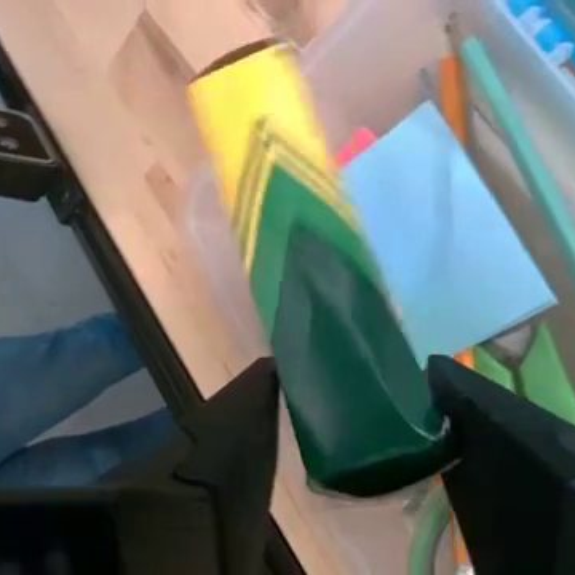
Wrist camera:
Question: Estimate how far the orange pen seen at [452, 83] lies from the short yellow-green stick seen at [288, 240] in the physical scene.
Answer: About 11.7 centimeters apart.

Question: open gripper how much for the short yellow-green stick?
Answer: roughly 2.2 centimeters

Question: Is the short yellow-green stick or is the light blue notepad the farther one from the camera?
Answer: It's the light blue notepad.

Question: Along whichever side is longest, how long is the short yellow-green stick?
Answer: I'd guess 8.6 centimeters.

Question: Tell me the distance from the camera to the orange pen.
Answer: Looks like 17.5 centimeters.

